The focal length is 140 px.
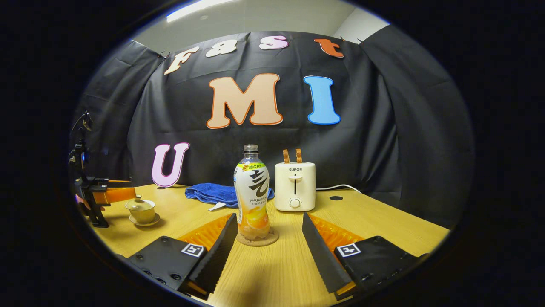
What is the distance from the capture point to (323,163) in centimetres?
70.1

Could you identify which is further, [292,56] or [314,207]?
[292,56]

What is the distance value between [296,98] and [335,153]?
411 mm

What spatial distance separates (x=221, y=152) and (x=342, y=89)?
0.852 m

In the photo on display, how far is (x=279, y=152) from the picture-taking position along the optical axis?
72.6 cm

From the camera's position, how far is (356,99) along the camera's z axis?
655 millimetres

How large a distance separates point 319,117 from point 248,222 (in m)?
0.674

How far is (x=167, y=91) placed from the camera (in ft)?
2.471

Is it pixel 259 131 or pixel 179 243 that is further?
pixel 259 131

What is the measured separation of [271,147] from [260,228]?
528 mm

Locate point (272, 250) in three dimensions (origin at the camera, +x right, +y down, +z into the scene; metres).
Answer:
(-0.001, 0.227, 0.229)

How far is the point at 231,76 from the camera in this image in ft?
2.323

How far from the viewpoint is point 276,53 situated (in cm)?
68.7

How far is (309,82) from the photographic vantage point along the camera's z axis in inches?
27.03

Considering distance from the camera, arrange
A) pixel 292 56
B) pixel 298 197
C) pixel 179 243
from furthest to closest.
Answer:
pixel 292 56
pixel 298 197
pixel 179 243

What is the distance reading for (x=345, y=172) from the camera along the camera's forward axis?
695 millimetres

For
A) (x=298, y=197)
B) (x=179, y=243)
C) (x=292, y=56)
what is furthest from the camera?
(x=292, y=56)

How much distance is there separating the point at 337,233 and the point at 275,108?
0.708 metres

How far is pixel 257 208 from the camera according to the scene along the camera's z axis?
0.241 meters

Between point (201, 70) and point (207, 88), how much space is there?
244mm

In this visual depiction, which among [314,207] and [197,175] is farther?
[197,175]

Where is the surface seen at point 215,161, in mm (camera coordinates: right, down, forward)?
(-335, 30, 749)

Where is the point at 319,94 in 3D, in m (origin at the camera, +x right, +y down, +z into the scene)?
(0.268, -0.406, 0.685)
